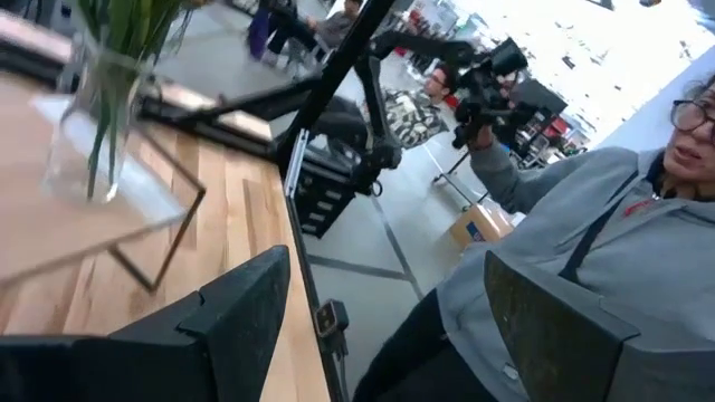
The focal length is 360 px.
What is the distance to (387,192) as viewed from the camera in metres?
3.532

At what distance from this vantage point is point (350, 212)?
285.1 centimetres

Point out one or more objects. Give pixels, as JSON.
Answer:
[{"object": "grey hoodie", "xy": [635, 266]}]

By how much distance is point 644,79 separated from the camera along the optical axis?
4022 millimetres

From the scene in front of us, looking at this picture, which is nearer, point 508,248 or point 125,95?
point 125,95

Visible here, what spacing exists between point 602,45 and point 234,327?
528.6 centimetres

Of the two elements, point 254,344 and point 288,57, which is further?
point 288,57

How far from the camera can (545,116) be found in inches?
154.27

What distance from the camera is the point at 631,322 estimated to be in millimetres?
65

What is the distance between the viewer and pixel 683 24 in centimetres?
379.7

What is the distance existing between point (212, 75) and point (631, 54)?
14.583 ft

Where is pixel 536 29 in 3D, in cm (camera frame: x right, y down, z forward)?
(217.7, -214.5, 440.4)

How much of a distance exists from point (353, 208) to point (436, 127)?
90.2 centimetres

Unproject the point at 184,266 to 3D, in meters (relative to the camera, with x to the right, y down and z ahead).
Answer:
(-0.254, 0.091, 0.522)

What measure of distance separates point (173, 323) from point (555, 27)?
5.324m

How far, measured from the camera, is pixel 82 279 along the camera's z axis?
0.425m

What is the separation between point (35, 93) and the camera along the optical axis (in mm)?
583

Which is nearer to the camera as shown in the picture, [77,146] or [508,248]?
[77,146]
